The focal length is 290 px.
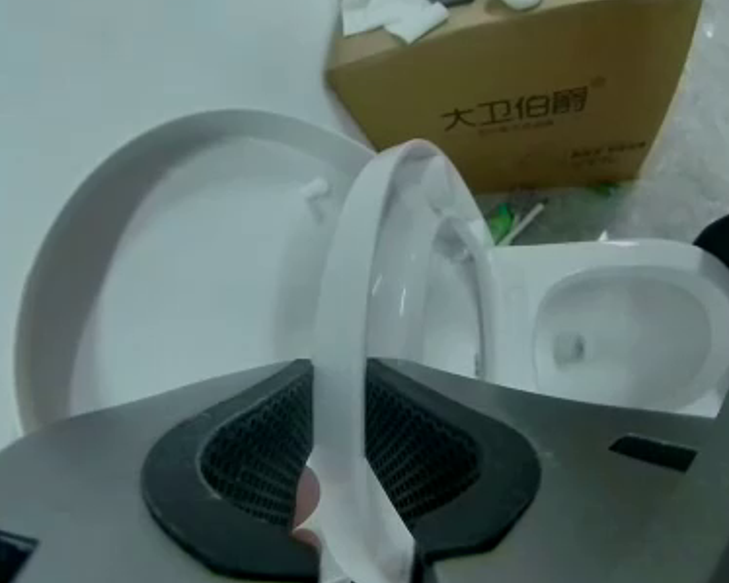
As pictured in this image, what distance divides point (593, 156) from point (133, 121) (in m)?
0.974

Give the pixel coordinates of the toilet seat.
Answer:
[381, 285]

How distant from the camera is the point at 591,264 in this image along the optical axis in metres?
0.424

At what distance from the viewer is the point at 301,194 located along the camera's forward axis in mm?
220

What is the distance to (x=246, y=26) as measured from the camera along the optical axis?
0.310 meters

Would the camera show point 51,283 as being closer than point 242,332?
Yes

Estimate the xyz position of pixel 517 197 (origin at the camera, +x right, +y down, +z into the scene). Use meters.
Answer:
(0.487, -0.271, 0.852)

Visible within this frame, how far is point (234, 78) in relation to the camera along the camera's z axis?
0.313 meters

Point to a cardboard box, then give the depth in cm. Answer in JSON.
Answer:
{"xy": [523, 102], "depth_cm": 50.8}

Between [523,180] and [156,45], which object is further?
[523,180]

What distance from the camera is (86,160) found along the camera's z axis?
6.96 inches

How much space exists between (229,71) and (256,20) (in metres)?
0.139

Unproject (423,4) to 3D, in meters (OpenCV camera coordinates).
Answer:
(0.143, -0.555, 0.410)

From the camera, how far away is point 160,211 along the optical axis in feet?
0.414

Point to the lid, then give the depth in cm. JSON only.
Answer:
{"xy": [156, 273], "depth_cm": 12.6}

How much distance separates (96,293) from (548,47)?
0.681 m

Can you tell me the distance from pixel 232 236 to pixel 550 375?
0.673 metres

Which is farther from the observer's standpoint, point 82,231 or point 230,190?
point 230,190

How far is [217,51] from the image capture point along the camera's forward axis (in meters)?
0.278

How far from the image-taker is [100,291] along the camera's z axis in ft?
0.335
